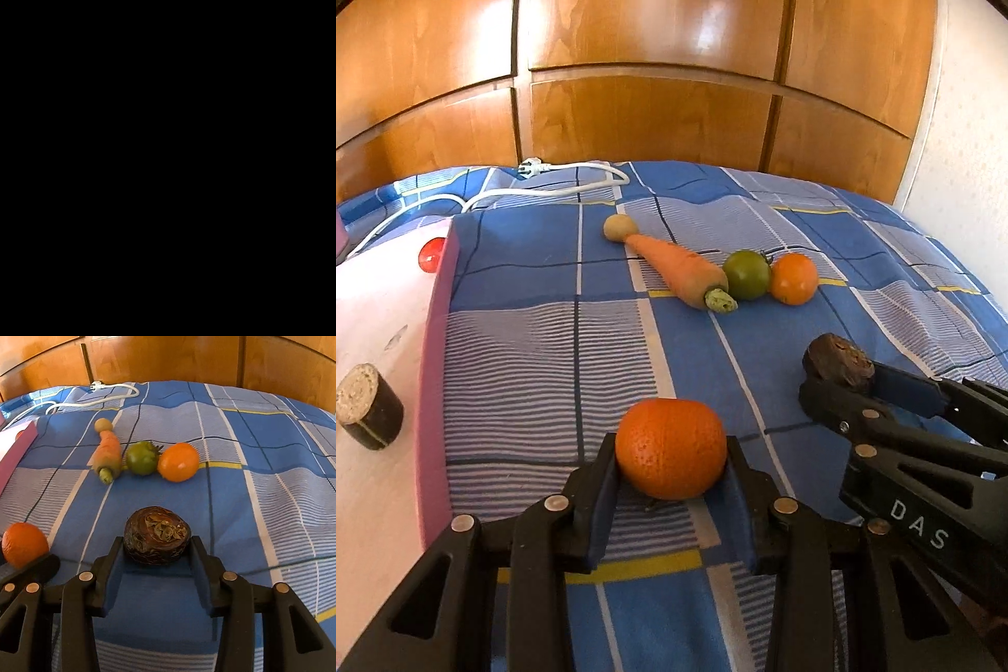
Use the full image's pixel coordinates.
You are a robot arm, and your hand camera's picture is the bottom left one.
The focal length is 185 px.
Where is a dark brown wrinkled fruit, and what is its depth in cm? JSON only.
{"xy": [157, 536], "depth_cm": 10.5}
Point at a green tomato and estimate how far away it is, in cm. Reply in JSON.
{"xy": [142, 460], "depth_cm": 16.1}
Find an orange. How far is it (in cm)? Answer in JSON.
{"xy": [179, 462], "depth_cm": 15.4}
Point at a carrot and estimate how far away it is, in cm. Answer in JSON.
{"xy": [109, 455], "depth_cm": 16.1}
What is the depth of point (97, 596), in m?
0.07
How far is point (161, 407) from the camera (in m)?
0.28
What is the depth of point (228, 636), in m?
0.04
